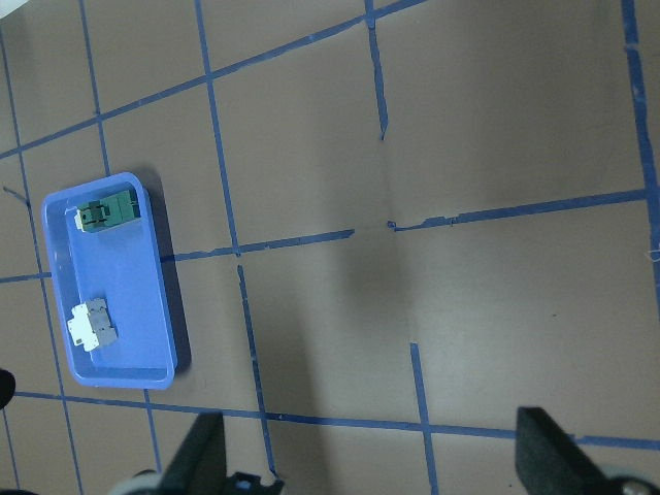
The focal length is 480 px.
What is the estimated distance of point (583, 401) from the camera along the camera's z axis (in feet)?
1.566

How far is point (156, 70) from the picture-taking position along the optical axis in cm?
69.9

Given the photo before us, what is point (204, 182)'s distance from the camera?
0.680m

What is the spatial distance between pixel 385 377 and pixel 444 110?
0.316m

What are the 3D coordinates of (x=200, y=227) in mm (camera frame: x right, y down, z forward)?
(-190, -29, 694)

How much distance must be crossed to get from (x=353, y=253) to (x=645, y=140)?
0.314m

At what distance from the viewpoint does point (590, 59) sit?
1.445 feet

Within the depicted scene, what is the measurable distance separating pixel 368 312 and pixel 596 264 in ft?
0.820

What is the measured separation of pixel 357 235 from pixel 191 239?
27.1 centimetres

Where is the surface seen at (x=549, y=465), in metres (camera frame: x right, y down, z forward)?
(0.056, 0.056, 0.123)

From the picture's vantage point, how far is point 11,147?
0.897 m

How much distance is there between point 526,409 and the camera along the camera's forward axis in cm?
14.0

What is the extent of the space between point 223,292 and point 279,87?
293mm

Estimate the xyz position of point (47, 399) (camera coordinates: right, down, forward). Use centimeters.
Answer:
(-55.8, 29.9, 93.8)

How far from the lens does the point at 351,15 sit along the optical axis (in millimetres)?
547

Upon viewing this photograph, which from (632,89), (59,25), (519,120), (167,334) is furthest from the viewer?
(59,25)

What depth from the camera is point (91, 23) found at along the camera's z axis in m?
0.754

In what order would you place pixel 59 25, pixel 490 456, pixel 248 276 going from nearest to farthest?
pixel 490 456
pixel 248 276
pixel 59 25

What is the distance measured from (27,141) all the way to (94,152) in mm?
192

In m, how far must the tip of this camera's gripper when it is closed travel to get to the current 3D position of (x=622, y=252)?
0.390

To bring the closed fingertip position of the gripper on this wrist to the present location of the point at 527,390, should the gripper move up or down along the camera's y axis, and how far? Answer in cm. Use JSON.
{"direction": "down", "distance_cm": 9.2}

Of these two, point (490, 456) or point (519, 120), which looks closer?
point (519, 120)

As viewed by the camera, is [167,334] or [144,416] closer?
[167,334]

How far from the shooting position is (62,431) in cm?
92.7

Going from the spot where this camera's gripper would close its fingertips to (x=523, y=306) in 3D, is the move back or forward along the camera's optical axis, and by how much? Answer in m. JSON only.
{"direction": "forward", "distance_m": 0.334}

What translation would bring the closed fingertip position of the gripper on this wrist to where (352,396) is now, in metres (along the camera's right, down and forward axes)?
(0.013, 0.130, 0.445)

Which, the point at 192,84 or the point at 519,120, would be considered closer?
the point at 519,120
